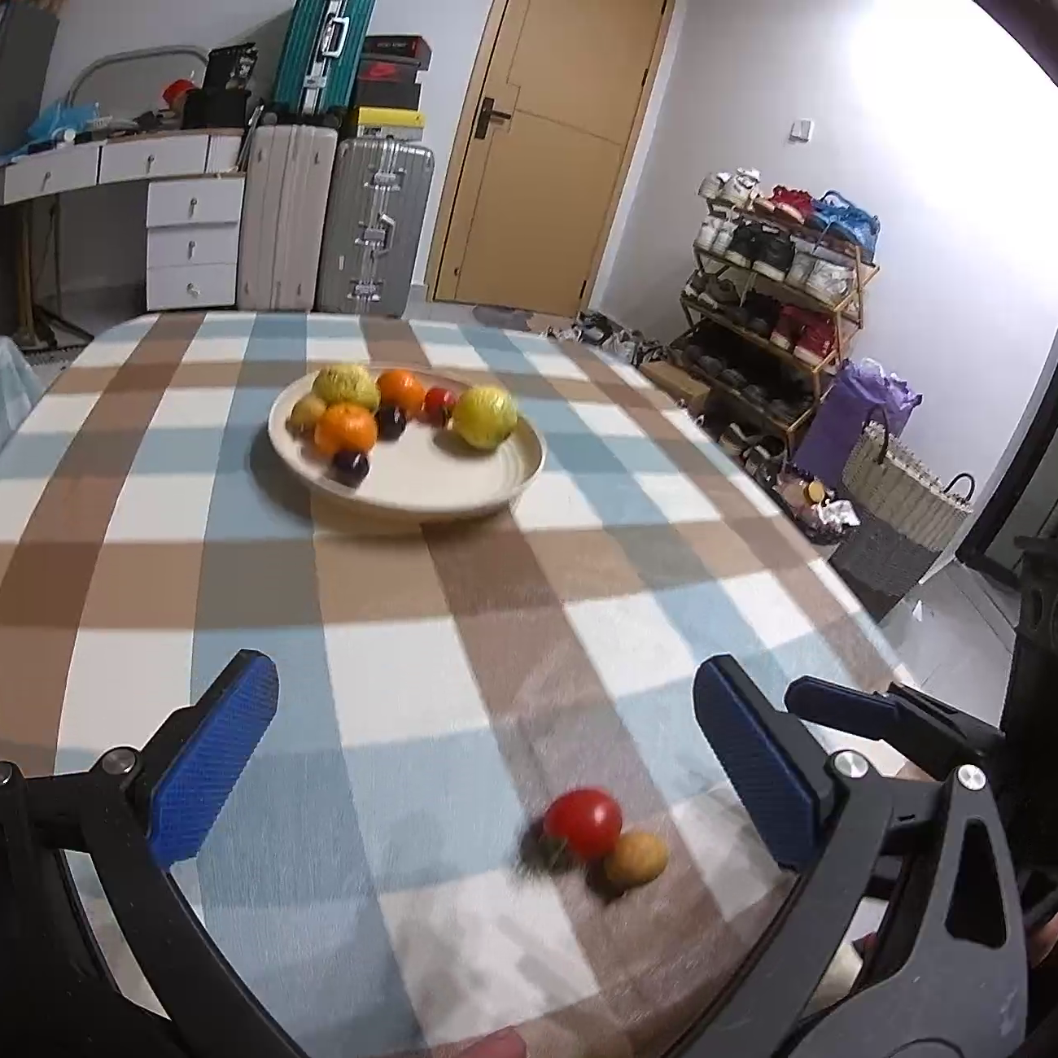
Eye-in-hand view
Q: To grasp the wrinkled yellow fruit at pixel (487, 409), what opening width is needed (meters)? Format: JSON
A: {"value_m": 0.046}
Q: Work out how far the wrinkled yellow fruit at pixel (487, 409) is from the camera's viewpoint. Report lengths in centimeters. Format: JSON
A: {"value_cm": 36.1}
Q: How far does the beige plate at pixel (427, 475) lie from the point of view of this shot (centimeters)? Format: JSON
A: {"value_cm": 34.7}
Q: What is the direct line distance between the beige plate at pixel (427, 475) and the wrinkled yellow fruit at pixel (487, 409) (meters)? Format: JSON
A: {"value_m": 0.066}
